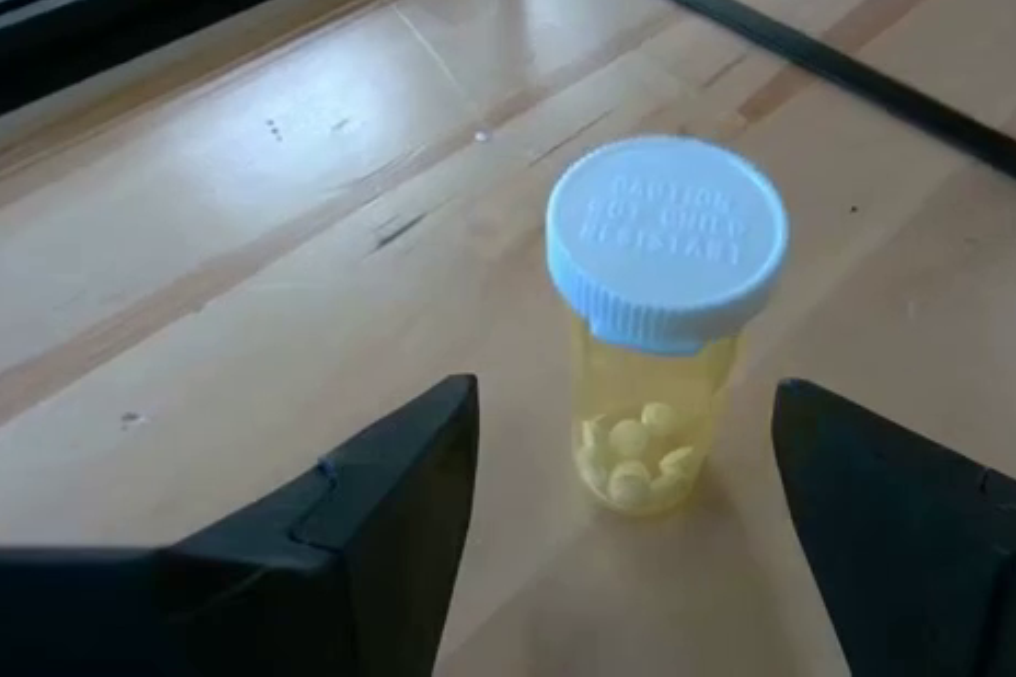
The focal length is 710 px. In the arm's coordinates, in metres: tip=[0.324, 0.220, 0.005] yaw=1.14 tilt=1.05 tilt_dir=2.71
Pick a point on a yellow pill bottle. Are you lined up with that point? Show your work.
Yellow pill bottle: at (660, 329)
Spot straight below the gripper: (641, 412)
Gap right in the picture ≈ 0.001 m
Gap up in the picture ≈ -0.006 m (measured in the arm's xy plane; from this camera angle, the point appears above the landing spot)
Picture right, in the arm's axes = (cos(yaw), sin(yaw)) = (cos(1.14), sin(1.14)) = (0.418, 0.909)
Picture up, in the arm's axes = (-sin(yaw), cos(yaw)) = (-0.909, 0.418)
Move = gap right × picture right + gap up × picture up = 0.001 × (0.418, 0.909) + (-0.006) × (-0.909, 0.418) = (0.006, -0.002) m
Goal = tip + move = (0.324, 0.220) + (0.006, -0.002) = (0.330, 0.218) m
Length of the move = √(0.006² + (-0.002)²) = 0.006 m
Lined up (within 0.02 m)? 0.006 < 0.02, so yes
